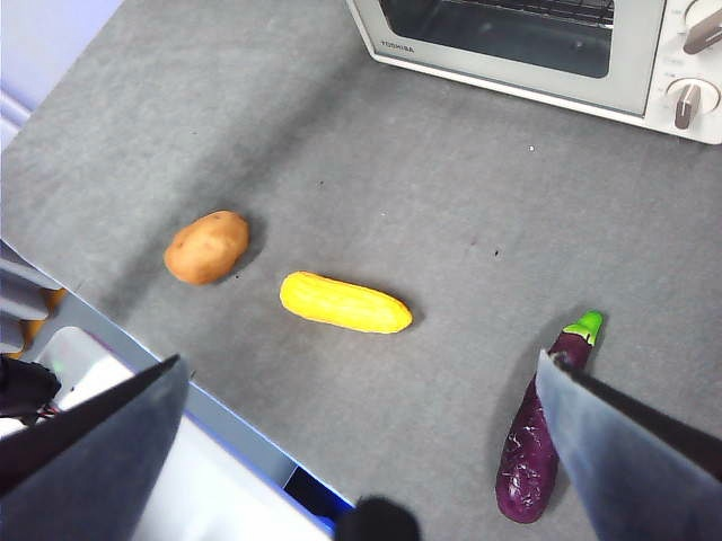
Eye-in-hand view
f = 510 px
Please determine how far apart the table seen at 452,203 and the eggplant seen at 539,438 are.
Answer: Around 23.6 centimeters.
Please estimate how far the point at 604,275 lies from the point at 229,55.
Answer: Around 56.3 centimeters.
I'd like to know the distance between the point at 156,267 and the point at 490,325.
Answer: Around 39.2 centimeters.
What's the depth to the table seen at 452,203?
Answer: Around 50.7 centimeters.
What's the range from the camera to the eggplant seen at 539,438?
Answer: Around 37.4 centimeters.
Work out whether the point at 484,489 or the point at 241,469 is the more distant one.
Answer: The point at 241,469.
